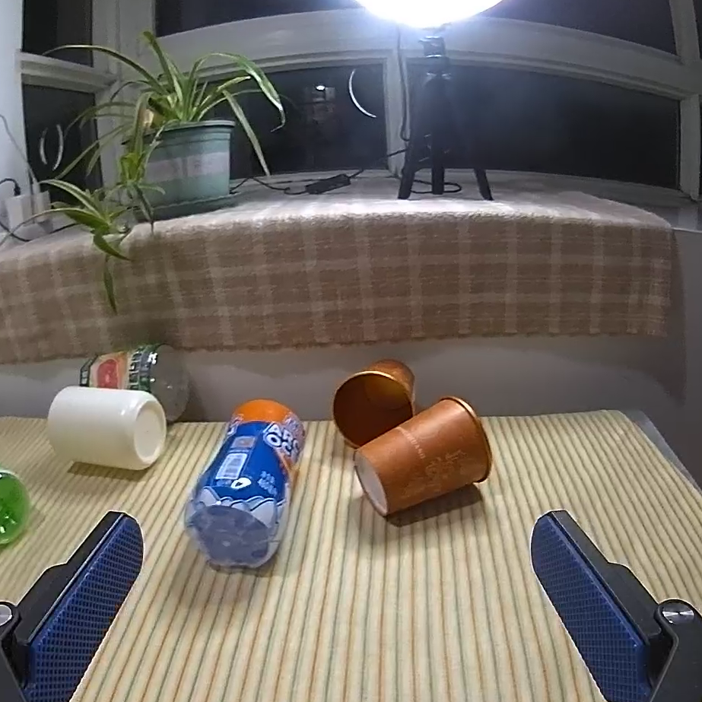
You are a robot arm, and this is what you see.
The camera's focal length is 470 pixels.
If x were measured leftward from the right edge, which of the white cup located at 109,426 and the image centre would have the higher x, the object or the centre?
The object
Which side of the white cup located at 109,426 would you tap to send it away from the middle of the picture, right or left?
Right
